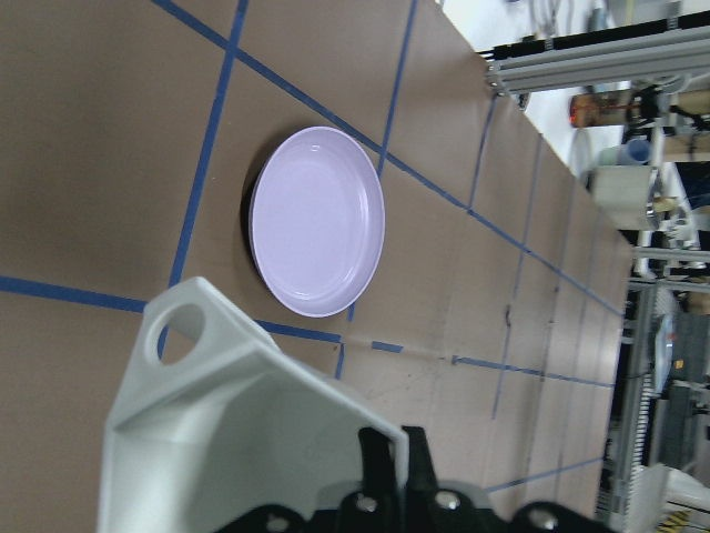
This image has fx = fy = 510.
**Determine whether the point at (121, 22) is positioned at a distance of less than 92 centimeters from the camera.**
yes

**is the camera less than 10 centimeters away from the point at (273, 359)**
no

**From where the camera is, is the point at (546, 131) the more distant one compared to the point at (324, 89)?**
yes

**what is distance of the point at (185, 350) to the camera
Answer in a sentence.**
The distance between the lens and the point at (185, 350) is 44.2 centimeters.

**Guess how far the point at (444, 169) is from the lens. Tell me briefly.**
The depth at the point at (444, 169) is 76.6 centimeters.

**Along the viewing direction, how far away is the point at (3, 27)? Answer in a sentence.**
In this image, the depth of the point at (3, 27) is roughly 32.5 centimeters.

